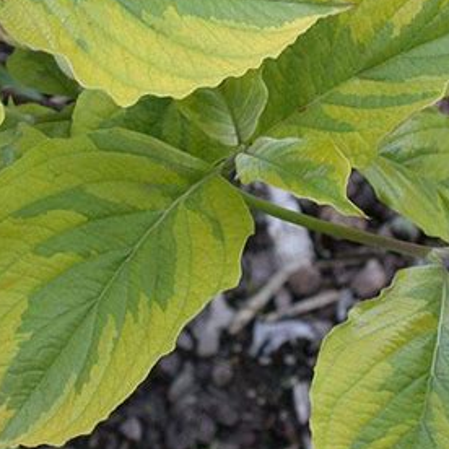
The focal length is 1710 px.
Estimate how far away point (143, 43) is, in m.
0.399
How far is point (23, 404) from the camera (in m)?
0.427
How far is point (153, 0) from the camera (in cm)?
40.2
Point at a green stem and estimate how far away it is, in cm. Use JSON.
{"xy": [345, 231], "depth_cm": 44.7}
